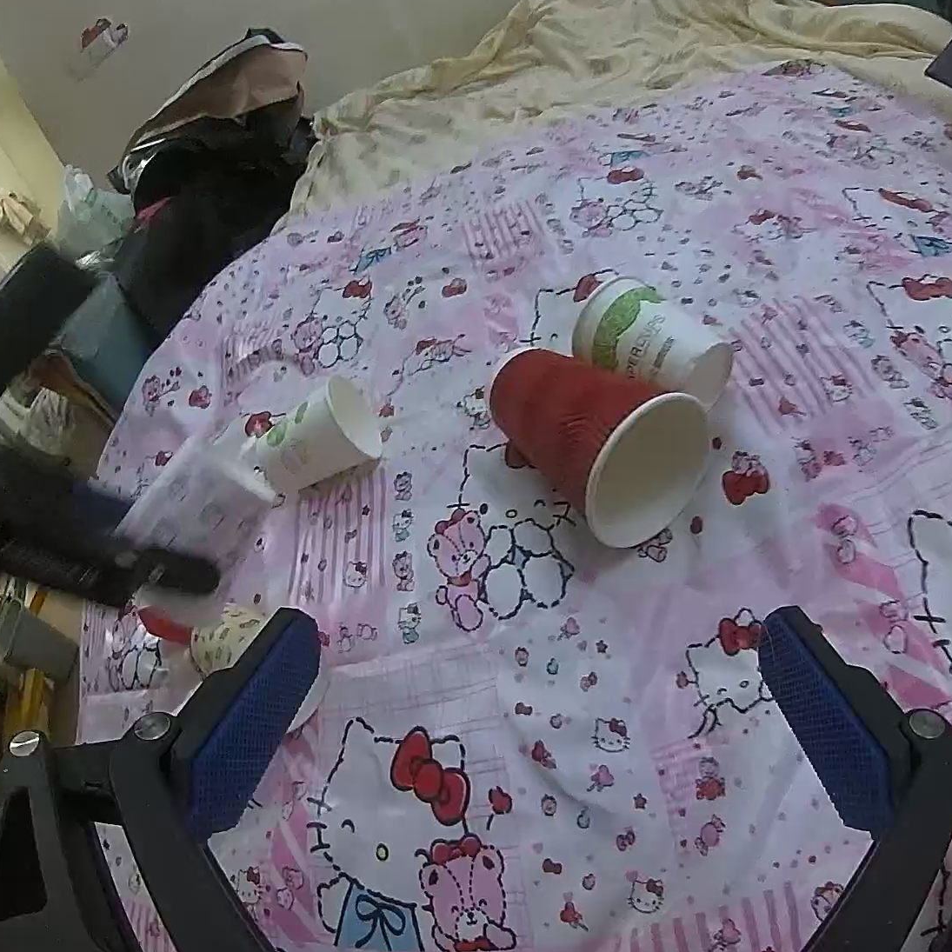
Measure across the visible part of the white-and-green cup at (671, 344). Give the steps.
True size ~ 9.7 cm
Edge pixels: (581, 308), (731, 368)
Apparent size = sqrt((731 - 581)**2 + (368 - 308)**2) = 162 px
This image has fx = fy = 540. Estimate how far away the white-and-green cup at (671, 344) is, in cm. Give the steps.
Depth = focal length * true size / apparent size = 540 * 9.7 / 162 = 32.3 cm
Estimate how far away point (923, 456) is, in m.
0.240
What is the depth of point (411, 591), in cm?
31.4
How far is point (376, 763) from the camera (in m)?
0.246
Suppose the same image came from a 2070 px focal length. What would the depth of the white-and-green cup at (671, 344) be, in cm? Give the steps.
Depth = focal length * true size / apparent size = 2070 * 9.7 / 162 = 123.9 cm
